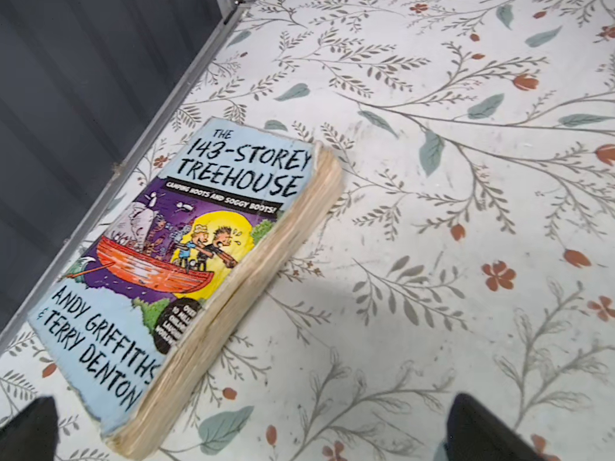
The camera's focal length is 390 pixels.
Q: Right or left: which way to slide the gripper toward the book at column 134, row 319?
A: left
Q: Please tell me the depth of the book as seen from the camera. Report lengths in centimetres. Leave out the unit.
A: 23.4
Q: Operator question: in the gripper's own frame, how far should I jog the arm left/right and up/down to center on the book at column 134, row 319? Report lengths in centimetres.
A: left by 6.6 and down by 7.9
